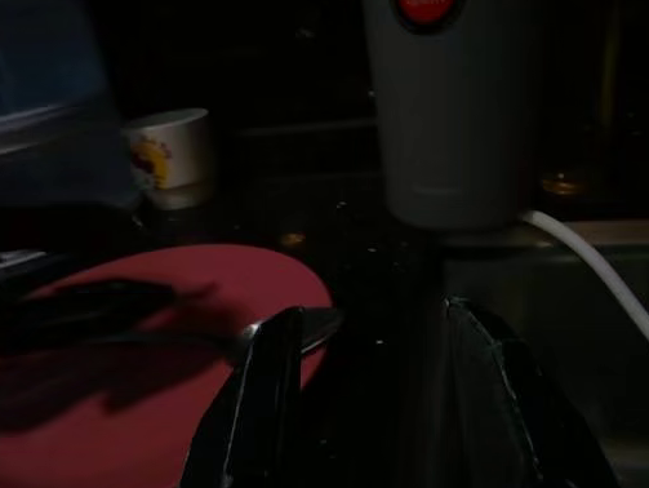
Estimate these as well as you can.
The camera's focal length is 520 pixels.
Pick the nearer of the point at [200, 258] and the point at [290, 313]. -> the point at [290, 313]
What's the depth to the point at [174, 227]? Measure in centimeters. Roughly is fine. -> 44 centimeters
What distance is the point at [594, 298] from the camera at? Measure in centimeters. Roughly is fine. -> 35 centimeters
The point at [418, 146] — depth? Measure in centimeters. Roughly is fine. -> 35 centimeters
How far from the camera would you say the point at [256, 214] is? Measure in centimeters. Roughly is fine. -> 44 centimeters
